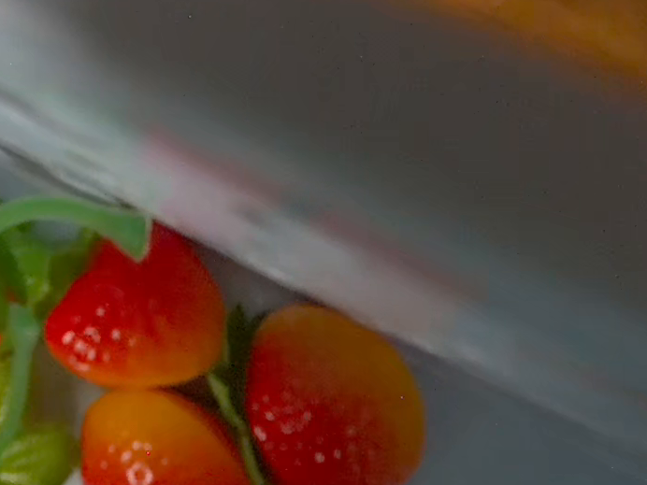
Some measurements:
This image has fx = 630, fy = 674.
Operator: Estimate how far from the lens the spot at (48, 477) is. Measure in m. No need to be exact. Tell me briefly.
Robot: Looks like 0.08 meters.
Operator: What's the camera depth reading for the spot at (344, 333)? Measure in m. No need to be exact. Answer in a sentence.
Robot: It's 0.09 meters away.
Operator: If you measured straight from the spot at (430, 475) to the spot at (167, 361) with a ruler, what would you get? Measure in m. No need to be exact. Tell me briefly.
Robot: About 0.04 meters apart.
Operator: what depth is the spot at (432, 417) at
Measure in m. No need to be exact. Answer in a sentence.
Robot: It's roughly 0.10 meters from the lens.
Operator: How far away does the spot at (167, 361) sit from the point where this was shot? Measure in m. No need to be exact. Tell me briefly.
Robot: Estimated at 0.08 meters.
Operator: How far off is the spot at (214, 451) from whoever took this picture? Measure in m. No need to be exact. Tell me briefly.
Robot: 0.09 meters.
Operator: what is distance of the spot at (18, 319) to the camera
Measure in m. No need to be exact. Tell me briefly.
Robot: Roughly 0.08 meters.
